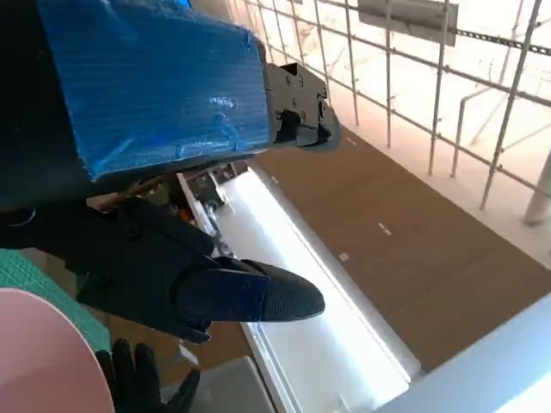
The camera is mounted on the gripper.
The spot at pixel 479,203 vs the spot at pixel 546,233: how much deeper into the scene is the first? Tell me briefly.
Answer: That's about 0.34 m.
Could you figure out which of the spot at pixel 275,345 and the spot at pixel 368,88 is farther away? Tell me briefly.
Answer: Farther: the spot at pixel 368,88
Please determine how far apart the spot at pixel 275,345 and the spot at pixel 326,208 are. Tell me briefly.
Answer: That's roughly 1.03 m.
